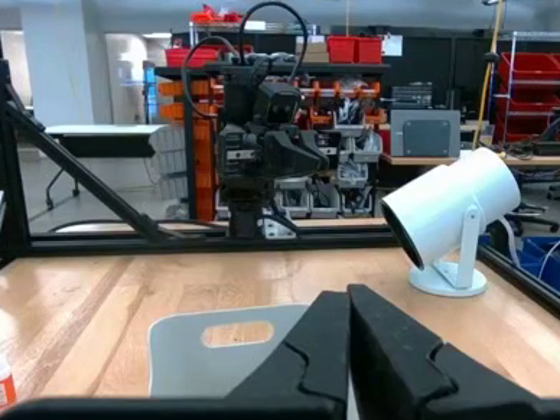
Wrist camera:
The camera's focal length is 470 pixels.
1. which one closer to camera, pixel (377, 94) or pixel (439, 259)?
Pixel (439, 259)
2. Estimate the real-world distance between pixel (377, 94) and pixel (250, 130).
180 cm
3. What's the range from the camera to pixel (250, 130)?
60 cm
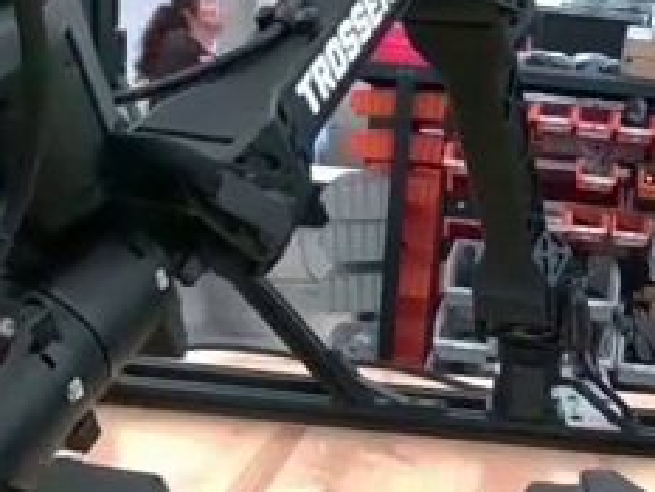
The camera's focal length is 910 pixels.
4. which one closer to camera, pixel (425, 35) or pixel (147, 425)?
Pixel (425, 35)
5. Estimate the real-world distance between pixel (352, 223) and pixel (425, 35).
227 cm
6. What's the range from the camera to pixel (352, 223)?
284 cm
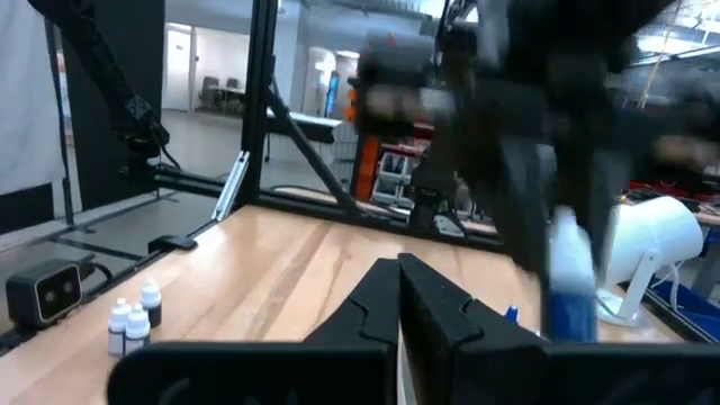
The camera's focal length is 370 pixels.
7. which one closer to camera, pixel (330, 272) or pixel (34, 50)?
Pixel (330, 272)
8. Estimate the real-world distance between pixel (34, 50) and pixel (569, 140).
276 cm
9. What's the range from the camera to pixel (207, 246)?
54 cm
